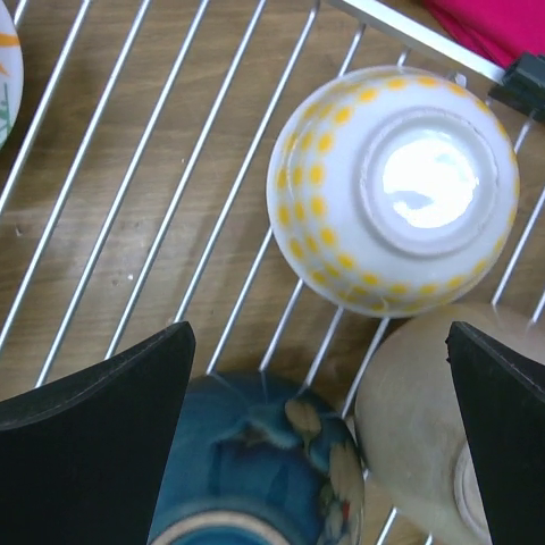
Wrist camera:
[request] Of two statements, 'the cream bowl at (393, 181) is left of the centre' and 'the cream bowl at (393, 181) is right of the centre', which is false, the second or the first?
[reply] the first
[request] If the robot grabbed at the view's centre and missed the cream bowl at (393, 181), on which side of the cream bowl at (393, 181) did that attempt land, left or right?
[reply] left
